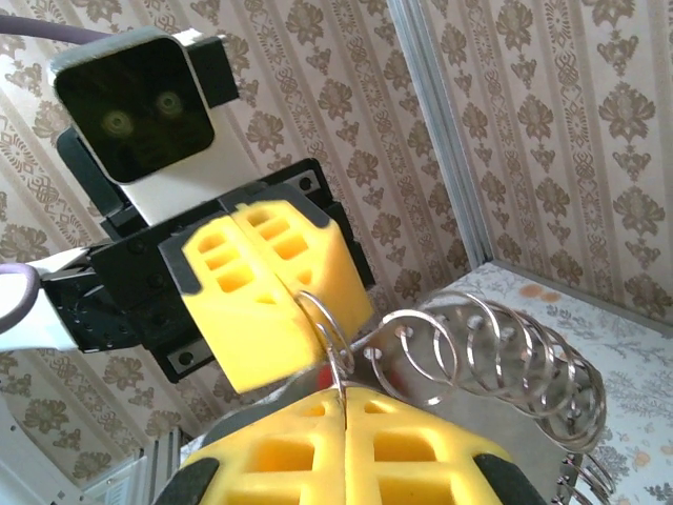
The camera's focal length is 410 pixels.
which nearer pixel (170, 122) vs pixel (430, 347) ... pixel (430, 347)
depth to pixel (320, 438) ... 69 millimetres
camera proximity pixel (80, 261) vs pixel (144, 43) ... pixel (144, 43)
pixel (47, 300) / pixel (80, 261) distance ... 34 millimetres
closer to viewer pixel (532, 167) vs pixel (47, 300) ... pixel (47, 300)
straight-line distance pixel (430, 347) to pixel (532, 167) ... 663 millimetres
